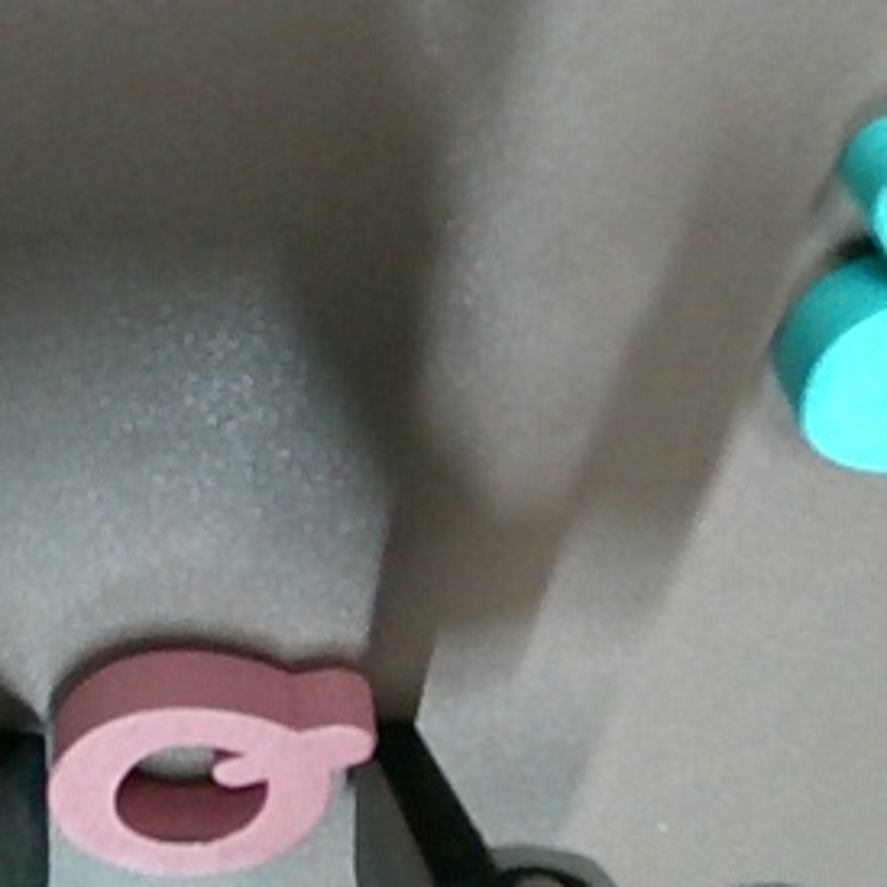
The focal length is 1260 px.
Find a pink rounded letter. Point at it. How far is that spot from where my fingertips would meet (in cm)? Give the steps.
Where the fingertips would meet: pixel (200, 812), depth ~ 16.4 cm
Pink rounded letter: pixel (280, 729), depth ~ 13.8 cm
Ahead = object depth - fingertip depth = 13.8 - 16.4 = -2.6 cm
Right of the fingertips ~ 1.0 cm
Down from the fingertips ~ -1.9 cm
Distance = sqrt(ahead**2 + right**2 + down**2) = sqrt((-2.6)**2 + 1.0**2 + (-1.9)**2) = 3.4 cm
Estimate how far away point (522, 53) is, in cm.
10.1
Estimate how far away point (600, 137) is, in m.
0.106
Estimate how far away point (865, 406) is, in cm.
11.5
